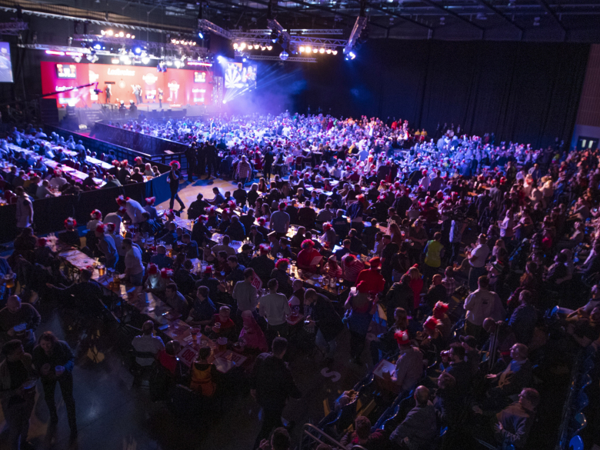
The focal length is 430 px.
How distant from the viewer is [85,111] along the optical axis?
28057 millimetres

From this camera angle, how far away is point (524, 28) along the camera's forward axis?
22732mm

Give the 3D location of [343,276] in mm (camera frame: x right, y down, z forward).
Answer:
(728, 855, 7075)

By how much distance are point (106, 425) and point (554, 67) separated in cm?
2566

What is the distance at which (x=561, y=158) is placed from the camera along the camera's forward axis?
21807 mm

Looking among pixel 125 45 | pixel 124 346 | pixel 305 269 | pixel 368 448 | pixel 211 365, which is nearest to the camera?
pixel 368 448

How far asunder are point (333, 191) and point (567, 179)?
856 centimetres

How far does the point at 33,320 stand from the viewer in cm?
547

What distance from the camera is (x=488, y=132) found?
83.7 feet

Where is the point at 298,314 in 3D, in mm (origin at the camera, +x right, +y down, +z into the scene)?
(-10, 1321, 6330)

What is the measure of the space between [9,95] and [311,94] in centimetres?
1978

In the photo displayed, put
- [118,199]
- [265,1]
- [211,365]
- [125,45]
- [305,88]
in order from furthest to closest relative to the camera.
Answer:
[305,88]
[125,45]
[265,1]
[118,199]
[211,365]

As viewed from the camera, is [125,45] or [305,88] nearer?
[125,45]

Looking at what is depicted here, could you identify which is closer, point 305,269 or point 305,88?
point 305,269

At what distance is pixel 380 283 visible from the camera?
241 inches

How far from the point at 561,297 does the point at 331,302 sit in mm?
4027

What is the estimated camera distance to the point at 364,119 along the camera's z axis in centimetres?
2833

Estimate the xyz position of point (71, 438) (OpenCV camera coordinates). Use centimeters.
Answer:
(-254, 238, 482)

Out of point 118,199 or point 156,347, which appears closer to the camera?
point 156,347

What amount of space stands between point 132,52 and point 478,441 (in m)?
26.3

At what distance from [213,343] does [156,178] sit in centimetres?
944

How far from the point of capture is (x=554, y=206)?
1252cm

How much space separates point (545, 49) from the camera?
22259mm
